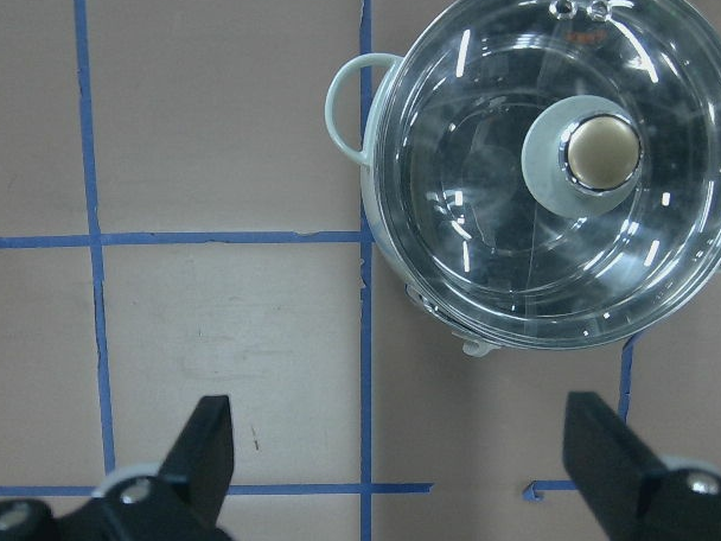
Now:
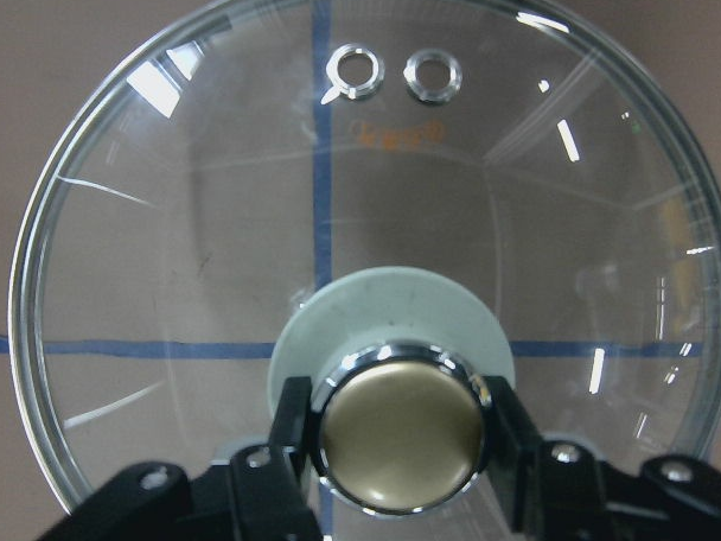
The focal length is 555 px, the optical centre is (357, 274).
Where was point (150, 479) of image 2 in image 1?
on the gripper
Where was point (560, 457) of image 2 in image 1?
on the gripper
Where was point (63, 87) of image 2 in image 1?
out of view
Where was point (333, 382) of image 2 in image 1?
moved
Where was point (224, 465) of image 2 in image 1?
on the gripper
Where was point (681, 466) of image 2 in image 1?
on the gripper
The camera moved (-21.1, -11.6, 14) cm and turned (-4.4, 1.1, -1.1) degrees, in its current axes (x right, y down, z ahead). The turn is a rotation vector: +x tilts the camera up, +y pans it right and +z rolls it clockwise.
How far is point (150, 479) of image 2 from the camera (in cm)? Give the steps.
Match in image 1: it moves with the camera, so can't triangulate
Depth ≈ 10.2 cm
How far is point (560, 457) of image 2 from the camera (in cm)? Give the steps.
Match in image 1: it moves with the camera, so can't triangulate
Depth ≈ 10.8 cm
